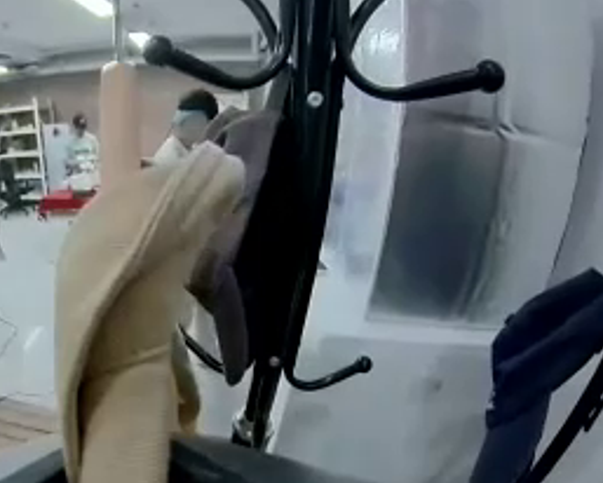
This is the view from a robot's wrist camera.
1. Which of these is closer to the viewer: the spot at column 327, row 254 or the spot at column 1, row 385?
the spot at column 327, row 254
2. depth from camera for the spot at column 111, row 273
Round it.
8 centimeters
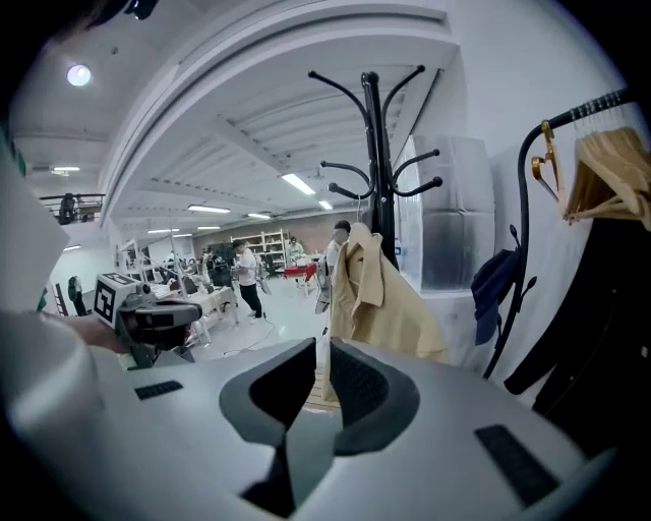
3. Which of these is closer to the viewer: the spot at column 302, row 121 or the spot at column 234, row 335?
the spot at column 302, row 121
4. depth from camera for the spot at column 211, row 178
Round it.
235 centimeters
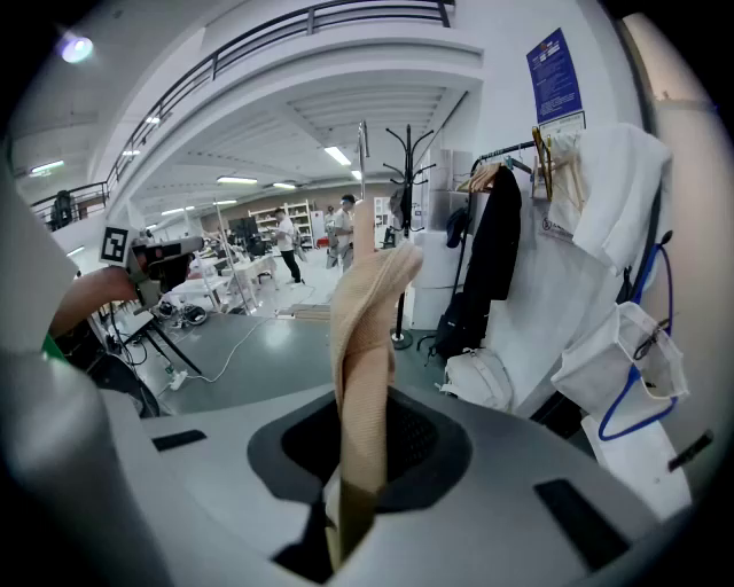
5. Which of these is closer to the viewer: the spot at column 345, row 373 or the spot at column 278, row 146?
the spot at column 345, row 373
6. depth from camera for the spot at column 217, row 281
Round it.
245 centimeters
